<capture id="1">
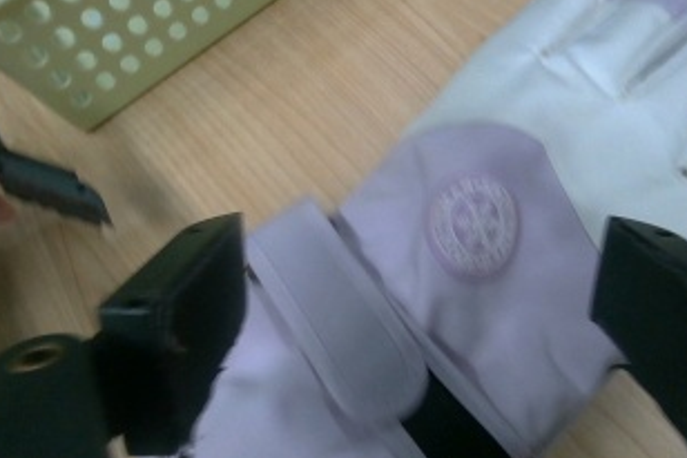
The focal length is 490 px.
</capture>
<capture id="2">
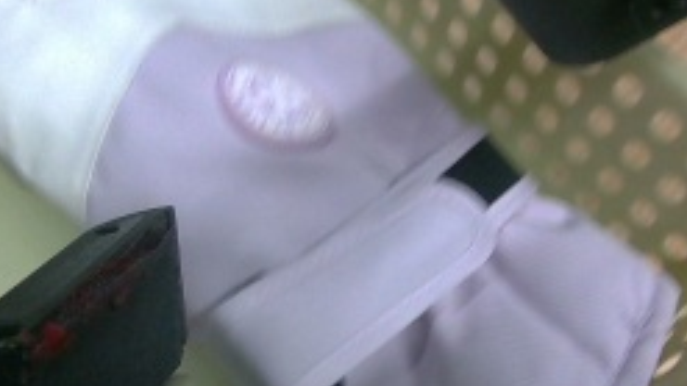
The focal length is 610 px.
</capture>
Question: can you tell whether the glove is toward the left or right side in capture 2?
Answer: Left

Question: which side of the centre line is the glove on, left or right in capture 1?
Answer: Right

